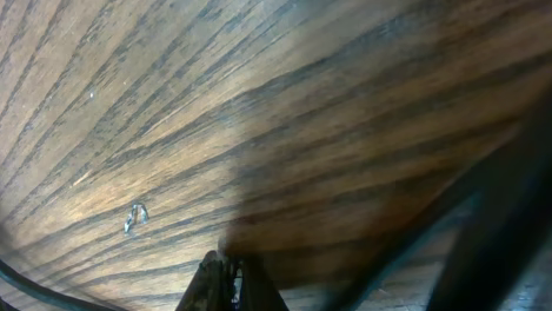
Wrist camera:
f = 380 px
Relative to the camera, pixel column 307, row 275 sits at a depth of 9.1 centimetres.
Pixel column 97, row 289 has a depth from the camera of 13.6 centimetres.
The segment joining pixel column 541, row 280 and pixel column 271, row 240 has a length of 5.1 centimetres.
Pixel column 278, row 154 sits 7.9 centimetres from the camera.
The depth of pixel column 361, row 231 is 8.0 centimetres.
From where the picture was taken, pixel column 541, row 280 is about 7.1 centimetres away.
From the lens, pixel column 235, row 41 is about 7.1 centimetres away.
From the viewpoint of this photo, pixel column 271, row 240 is 9.1 centimetres away.
